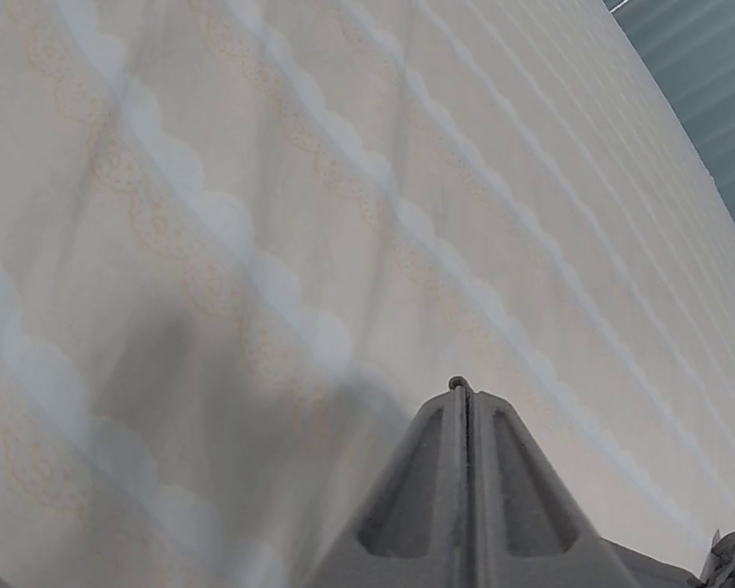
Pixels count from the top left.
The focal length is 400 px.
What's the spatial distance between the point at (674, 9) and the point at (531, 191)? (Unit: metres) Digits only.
1.330
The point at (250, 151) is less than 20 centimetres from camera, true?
Yes.
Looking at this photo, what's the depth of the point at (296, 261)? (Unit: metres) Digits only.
0.160
